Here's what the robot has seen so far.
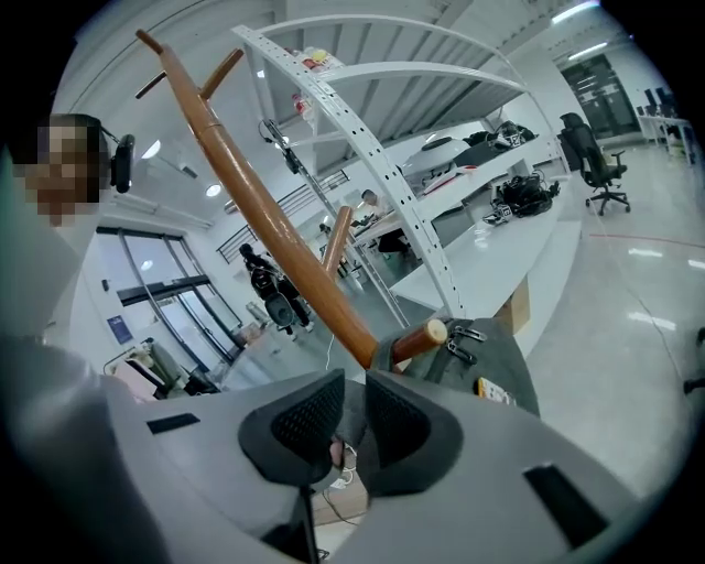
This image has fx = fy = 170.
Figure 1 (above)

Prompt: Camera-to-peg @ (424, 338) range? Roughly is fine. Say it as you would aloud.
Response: Ten centimetres

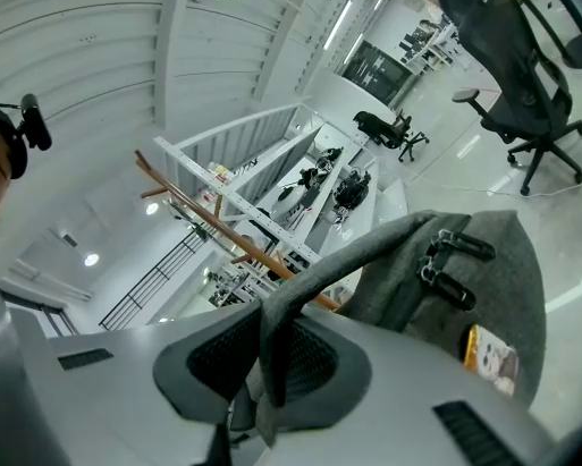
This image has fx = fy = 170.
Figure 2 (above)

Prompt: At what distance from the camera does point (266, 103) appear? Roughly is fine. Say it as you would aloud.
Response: Two hundred seventy-eight centimetres

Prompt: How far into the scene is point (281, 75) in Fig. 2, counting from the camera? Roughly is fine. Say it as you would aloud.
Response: Two hundred forty-six centimetres

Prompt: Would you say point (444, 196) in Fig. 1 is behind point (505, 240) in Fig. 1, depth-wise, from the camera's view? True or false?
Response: False

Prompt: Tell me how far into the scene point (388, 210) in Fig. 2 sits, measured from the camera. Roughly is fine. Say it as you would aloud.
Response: One hundred ninety-five centimetres

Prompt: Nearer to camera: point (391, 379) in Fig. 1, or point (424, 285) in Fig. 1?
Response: Point (391, 379) in Fig. 1

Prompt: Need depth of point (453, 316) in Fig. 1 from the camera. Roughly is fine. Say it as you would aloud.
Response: Thirty-nine centimetres

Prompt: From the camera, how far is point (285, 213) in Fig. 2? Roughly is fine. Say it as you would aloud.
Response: One hundred forty-four centimetres

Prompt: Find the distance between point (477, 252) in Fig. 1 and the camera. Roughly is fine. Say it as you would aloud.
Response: Seventy-five centimetres

